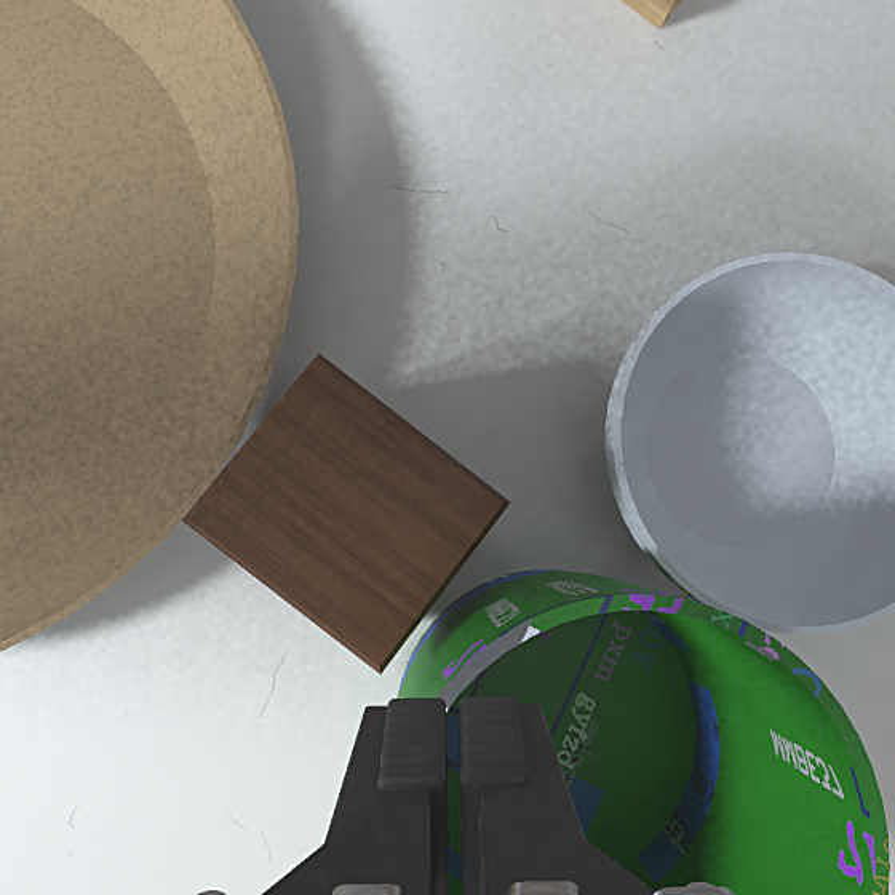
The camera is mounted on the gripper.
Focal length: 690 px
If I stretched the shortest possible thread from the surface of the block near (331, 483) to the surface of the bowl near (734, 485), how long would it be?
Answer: 34 mm
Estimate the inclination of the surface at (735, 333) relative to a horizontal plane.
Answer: 42 degrees
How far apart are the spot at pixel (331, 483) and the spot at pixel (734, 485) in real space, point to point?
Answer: 137 mm
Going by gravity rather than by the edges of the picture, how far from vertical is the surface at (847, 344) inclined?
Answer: 36 degrees
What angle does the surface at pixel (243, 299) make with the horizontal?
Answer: 36 degrees
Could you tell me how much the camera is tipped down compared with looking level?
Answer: 84 degrees
